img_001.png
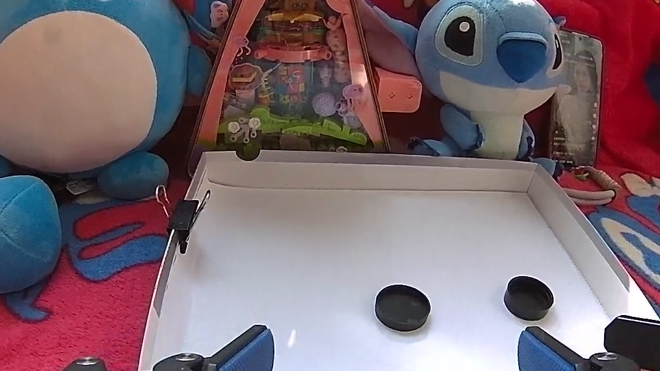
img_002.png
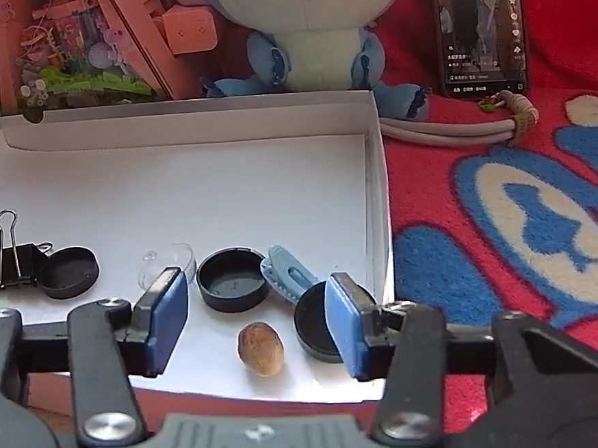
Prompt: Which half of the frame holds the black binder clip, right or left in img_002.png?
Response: Left

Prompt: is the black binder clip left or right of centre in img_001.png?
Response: Left

